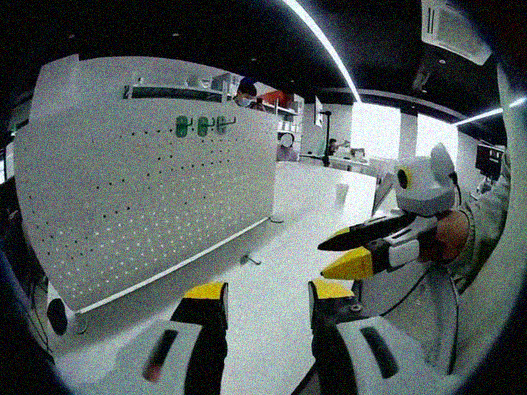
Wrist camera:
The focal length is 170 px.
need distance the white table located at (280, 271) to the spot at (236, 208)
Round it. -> Approximately 21 centimetres
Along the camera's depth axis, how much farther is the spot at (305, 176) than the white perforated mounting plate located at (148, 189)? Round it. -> Approximately 112 centimetres
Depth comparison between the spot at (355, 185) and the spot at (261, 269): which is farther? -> The spot at (355, 185)
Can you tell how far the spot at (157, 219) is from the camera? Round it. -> Approximately 30 centimetres
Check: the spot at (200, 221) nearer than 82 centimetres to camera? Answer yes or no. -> Yes
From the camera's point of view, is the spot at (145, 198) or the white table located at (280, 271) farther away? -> The white table located at (280, 271)
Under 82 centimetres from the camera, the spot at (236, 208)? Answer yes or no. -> Yes
